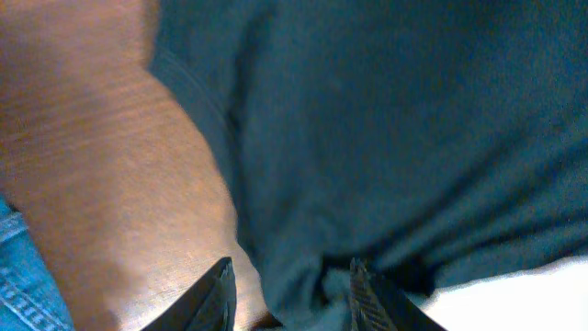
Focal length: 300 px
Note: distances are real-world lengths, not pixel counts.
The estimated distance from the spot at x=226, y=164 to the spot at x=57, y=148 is 0.128 m.
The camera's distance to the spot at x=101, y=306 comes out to 0.244 m.
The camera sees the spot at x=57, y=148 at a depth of 0.224 m.
